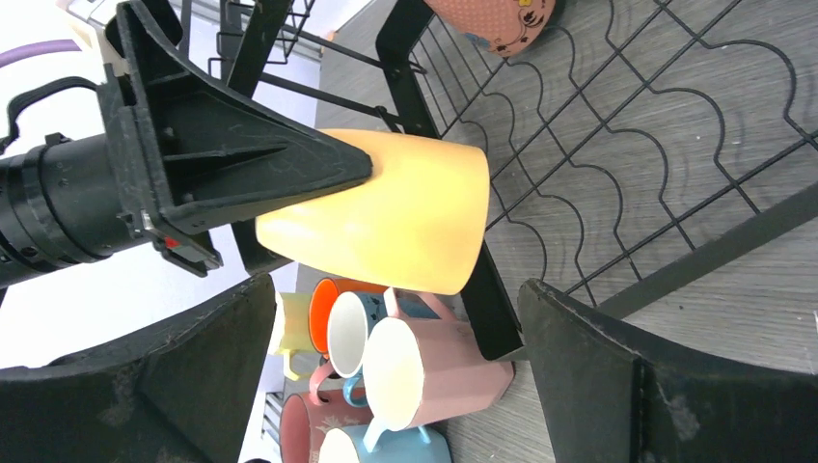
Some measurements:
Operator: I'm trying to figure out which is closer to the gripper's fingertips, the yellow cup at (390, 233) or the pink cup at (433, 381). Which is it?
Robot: The yellow cup
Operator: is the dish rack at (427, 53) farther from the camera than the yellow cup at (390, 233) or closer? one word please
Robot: Farther
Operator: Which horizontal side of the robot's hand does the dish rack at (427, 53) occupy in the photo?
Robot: Right
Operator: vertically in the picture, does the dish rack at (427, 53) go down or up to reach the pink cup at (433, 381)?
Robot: Down
